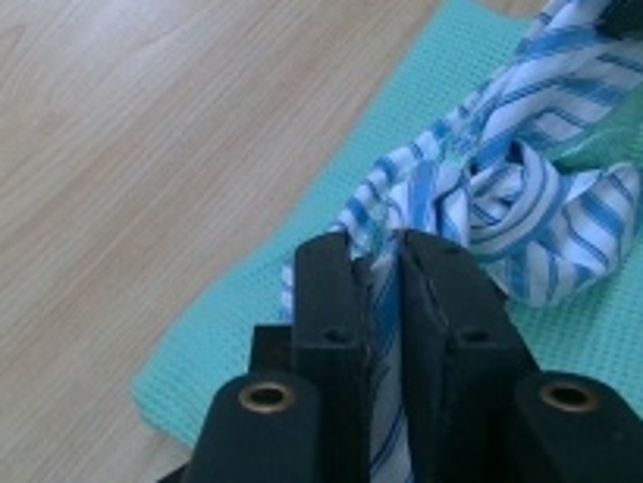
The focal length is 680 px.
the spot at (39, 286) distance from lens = 206 millimeters
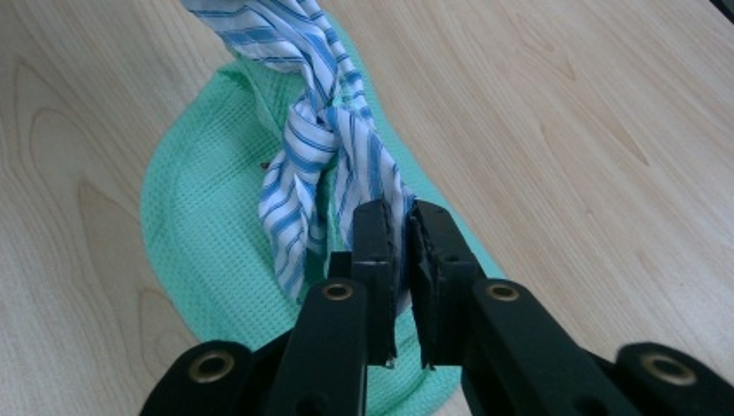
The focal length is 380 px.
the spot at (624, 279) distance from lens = 201 millimeters
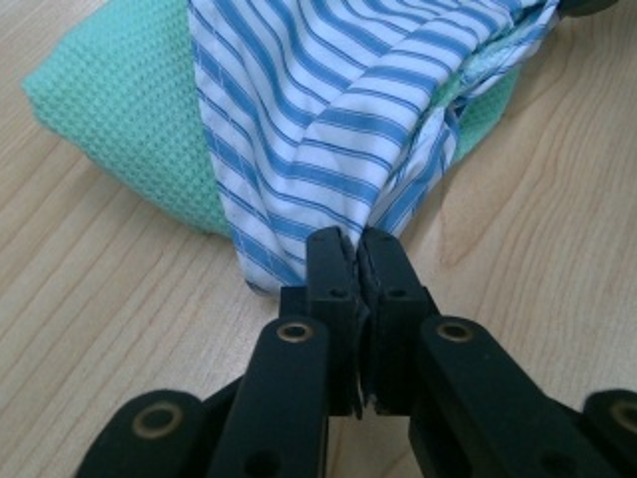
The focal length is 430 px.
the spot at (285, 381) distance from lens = 60 millimeters
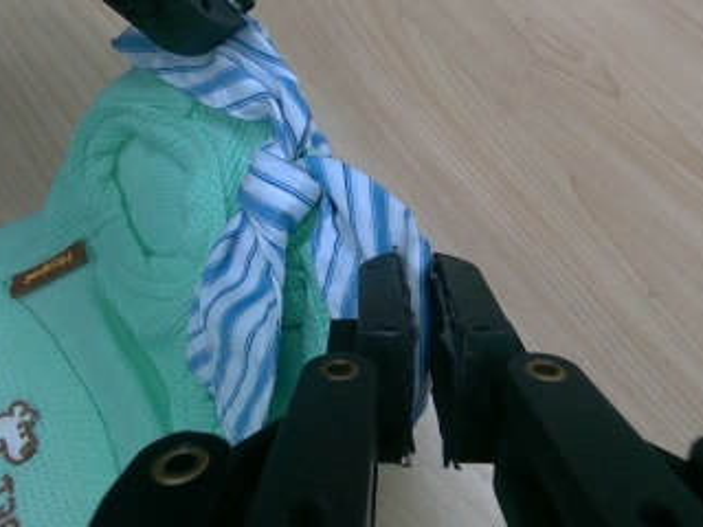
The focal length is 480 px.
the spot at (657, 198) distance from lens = 194 millimeters
